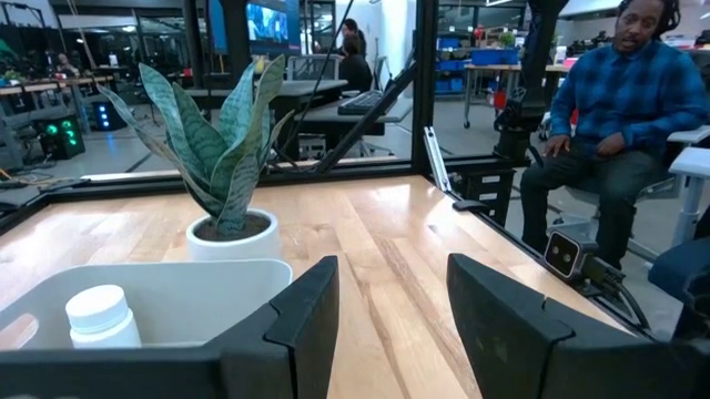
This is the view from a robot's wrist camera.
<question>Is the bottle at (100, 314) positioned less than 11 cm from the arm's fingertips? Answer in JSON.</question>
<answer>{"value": false}</answer>
